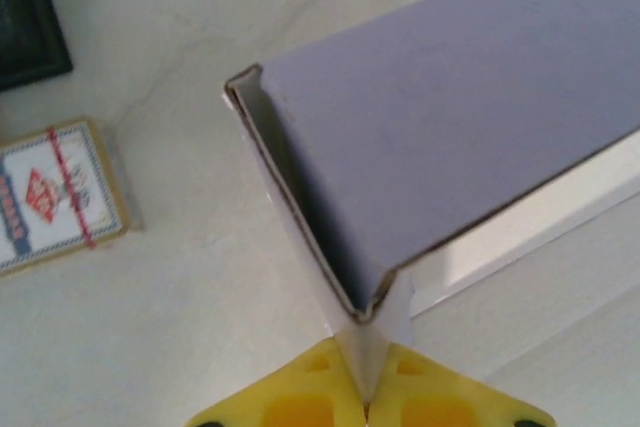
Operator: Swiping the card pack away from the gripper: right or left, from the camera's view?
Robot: left
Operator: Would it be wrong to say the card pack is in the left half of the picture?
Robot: no
